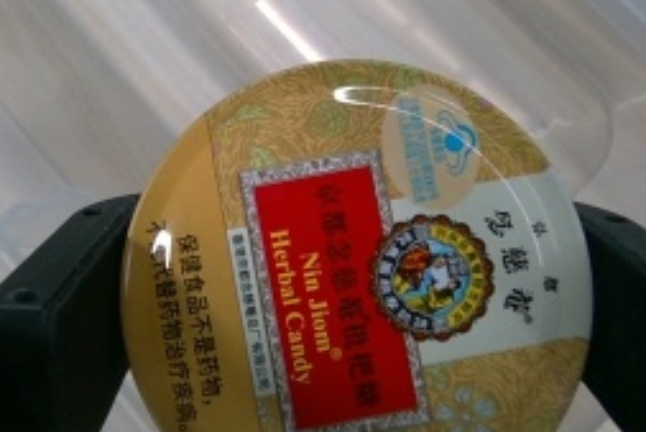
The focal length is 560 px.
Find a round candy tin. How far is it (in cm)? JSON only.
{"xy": [358, 295], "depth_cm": 6.9}
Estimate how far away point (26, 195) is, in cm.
20.5
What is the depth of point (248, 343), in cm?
6.9
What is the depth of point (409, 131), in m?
0.071
